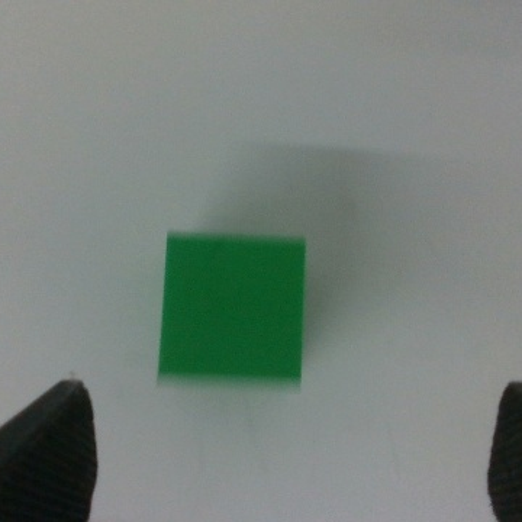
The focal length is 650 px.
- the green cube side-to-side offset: Left: 0.015 m
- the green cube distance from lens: 0.232 m
